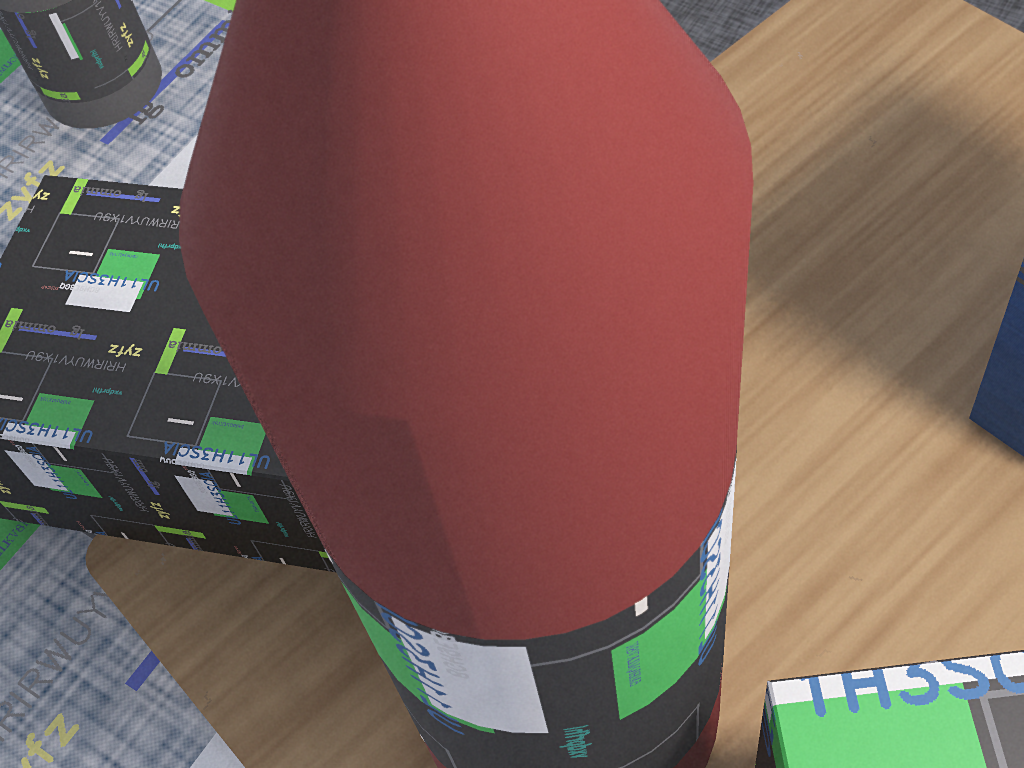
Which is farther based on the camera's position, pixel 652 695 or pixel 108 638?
pixel 108 638

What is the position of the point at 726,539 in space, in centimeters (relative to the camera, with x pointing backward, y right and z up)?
(-27.4, 4.4, -3.2)

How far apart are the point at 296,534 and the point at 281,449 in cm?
19.8

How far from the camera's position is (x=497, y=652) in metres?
0.25

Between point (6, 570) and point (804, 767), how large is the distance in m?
0.28

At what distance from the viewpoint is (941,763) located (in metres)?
0.28

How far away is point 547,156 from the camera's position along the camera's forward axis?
0.16m

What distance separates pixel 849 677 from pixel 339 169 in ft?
0.62

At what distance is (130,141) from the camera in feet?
1.80

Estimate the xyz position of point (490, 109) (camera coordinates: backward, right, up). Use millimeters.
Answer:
(-159, -3, 33)

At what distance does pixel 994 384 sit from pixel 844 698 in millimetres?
154

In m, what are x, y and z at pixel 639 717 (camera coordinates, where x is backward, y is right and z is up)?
(-0.295, 0.028, -0.074)

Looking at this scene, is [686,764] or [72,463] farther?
[72,463]

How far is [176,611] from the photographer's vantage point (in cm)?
42.6

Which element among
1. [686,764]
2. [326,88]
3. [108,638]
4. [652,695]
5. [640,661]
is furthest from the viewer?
[108,638]

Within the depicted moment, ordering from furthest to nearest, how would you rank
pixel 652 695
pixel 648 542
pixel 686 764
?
pixel 686 764
pixel 652 695
pixel 648 542

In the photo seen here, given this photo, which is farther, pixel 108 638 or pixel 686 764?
pixel 108 638

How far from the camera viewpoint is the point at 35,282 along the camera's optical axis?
42.6 cm

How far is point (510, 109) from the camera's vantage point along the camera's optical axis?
16.0 cm

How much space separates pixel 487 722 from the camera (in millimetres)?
286

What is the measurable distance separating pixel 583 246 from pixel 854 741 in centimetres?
16.6

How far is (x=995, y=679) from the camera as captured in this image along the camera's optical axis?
0.963 ft

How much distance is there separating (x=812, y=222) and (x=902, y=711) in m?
0.23
